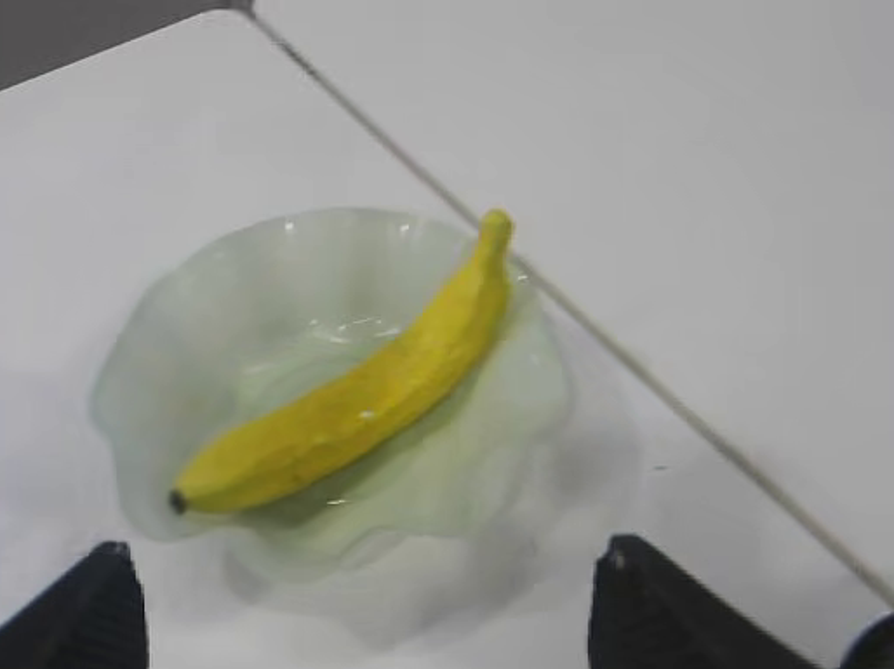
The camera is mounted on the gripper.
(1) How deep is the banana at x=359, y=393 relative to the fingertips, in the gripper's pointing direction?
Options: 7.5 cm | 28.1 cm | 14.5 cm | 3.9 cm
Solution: 28.1 cm
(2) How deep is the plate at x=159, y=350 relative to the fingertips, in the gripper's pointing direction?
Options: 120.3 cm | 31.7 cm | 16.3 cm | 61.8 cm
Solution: 31.7 cm
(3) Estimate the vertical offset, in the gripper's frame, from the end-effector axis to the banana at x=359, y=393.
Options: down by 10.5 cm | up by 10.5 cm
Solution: down by 10.5 cm
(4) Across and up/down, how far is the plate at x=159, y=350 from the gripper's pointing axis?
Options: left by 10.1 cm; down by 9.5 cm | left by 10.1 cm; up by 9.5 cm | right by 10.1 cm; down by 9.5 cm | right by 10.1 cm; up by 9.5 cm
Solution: left by 10.1 cm; down by 9.5 cm
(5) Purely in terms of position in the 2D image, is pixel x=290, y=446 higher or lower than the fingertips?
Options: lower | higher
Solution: higher
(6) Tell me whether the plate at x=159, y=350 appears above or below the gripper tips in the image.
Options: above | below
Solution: above
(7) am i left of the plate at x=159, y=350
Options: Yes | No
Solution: No
